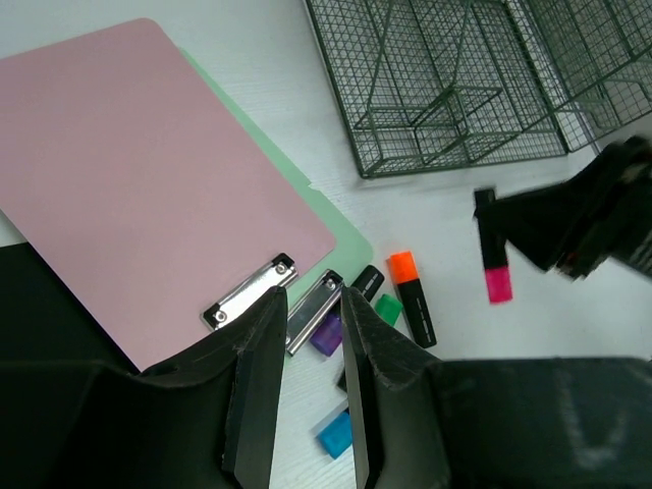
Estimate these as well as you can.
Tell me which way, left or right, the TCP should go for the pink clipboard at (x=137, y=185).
Left.
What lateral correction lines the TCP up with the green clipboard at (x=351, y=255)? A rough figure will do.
Right 3 centimetres.
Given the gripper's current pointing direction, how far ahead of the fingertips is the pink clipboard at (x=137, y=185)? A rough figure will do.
19 centimetres.
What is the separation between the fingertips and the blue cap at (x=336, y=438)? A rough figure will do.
25 centimetres.
